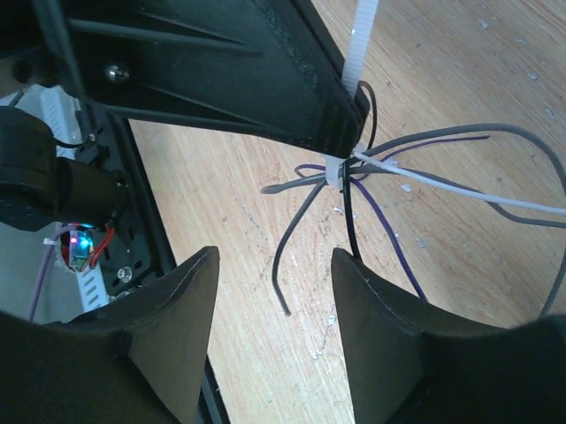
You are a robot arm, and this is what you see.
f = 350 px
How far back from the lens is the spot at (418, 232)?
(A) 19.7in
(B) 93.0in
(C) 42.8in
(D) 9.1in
(D) 9.1in
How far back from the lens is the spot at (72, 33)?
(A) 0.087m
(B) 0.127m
(A) 0.087m
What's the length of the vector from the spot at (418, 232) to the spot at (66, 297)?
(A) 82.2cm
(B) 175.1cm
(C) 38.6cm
(C) 38.6cm
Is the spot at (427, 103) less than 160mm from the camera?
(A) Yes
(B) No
(B) No
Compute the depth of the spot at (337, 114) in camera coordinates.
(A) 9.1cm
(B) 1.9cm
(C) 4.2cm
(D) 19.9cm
(A) 9.1cm
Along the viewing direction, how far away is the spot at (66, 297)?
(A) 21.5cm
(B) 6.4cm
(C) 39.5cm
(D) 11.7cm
(C) 39.5cm
